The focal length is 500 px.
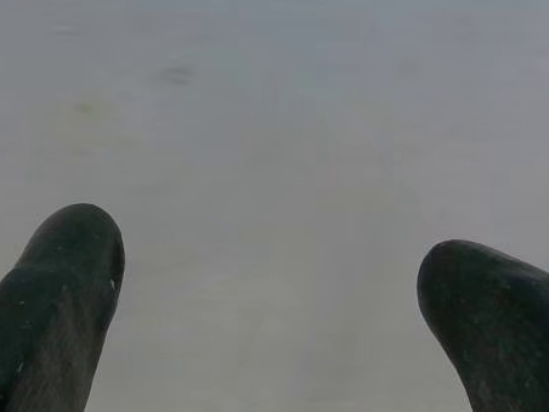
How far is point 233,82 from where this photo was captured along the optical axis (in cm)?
39.5

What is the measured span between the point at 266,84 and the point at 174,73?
0.074m

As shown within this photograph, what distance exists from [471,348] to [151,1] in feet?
1.092

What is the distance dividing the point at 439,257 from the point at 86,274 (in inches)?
2.68

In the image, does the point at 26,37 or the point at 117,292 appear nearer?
the point at 117,292

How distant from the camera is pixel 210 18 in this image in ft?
1.185

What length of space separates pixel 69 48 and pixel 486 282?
35.3cm

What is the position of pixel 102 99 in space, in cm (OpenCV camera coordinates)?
(-13.5, -8.4, 38.4)

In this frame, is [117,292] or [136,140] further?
[136,140]

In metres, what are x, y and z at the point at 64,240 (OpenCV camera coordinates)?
(-0.036, 0.006, 0.083)

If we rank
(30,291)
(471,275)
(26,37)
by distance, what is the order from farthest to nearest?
1. (26,37)
2. (471,275)
3. (30,291)

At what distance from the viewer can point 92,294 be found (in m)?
0.080

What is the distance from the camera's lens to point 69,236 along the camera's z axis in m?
0.085

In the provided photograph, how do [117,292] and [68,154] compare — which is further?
[68,154]

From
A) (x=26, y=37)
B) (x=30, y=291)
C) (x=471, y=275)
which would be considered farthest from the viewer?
(x=26, y=37)

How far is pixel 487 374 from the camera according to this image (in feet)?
0.265

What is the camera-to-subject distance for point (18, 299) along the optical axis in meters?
0.065

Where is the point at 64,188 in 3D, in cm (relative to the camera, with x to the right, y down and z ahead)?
(-18.6, -1.5, 42.9)

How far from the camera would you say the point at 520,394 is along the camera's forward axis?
7.2cm

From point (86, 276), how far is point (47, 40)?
1.085ft

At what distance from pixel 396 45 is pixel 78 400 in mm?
382

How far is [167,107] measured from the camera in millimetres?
398

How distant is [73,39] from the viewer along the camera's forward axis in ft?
1.157
